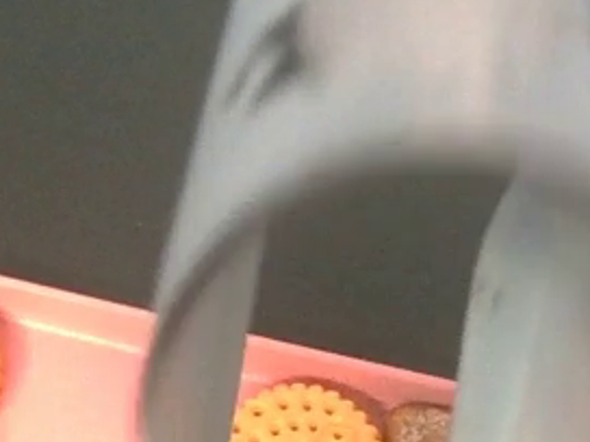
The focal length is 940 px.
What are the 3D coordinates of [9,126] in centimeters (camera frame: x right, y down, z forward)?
(-9.2, -3.1, 29.9)

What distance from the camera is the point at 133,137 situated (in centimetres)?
29.7

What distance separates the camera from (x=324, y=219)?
0.925 feet

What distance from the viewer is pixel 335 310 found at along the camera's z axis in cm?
26.8

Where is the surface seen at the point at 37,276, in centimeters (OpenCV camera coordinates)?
(-7.6, 1.6, 27.5)

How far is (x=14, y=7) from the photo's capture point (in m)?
0.32

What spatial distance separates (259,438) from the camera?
9.39 inches

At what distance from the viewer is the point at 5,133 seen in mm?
298

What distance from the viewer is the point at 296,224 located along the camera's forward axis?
0.28 m

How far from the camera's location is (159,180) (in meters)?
0.29

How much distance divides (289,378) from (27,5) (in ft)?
0.54

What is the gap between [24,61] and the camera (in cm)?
31.2

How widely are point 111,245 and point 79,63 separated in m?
0.07

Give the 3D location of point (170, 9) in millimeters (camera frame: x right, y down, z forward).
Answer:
(-43, -73, 321)

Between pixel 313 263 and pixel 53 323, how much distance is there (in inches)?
2.99
